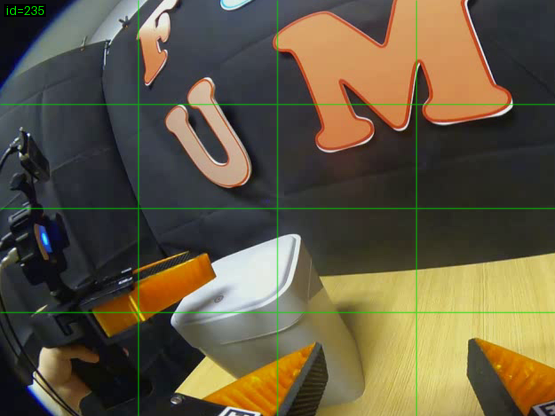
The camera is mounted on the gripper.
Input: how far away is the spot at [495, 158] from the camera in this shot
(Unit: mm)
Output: 365 millimeters
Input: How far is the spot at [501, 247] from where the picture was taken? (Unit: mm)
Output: 452 millimeters
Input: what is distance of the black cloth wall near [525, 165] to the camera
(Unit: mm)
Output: 339 millimeters
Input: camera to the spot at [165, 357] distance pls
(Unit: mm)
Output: 855 millimeters
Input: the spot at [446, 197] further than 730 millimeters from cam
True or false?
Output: false
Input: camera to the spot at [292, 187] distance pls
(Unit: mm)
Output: 621 millimeters
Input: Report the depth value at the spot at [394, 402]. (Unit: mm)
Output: 335 millimeters
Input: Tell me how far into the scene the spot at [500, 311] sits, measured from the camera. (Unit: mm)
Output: 373 millimeters
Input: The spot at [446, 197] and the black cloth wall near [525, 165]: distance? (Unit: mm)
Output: 164 millimeters
